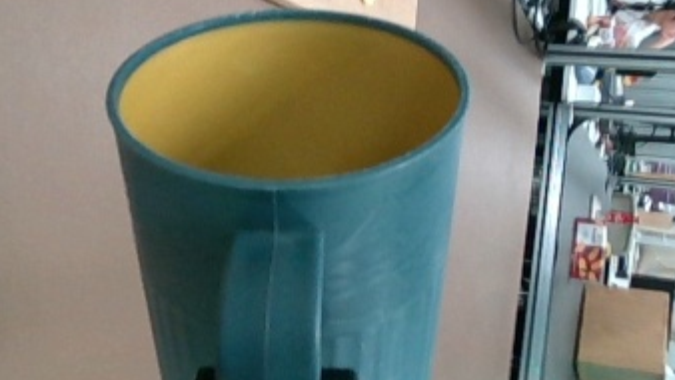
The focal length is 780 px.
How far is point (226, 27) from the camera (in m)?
0.20
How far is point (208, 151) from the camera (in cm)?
20.1
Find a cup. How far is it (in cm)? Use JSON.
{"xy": [286, 211], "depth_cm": 14.1}
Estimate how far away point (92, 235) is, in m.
0.42
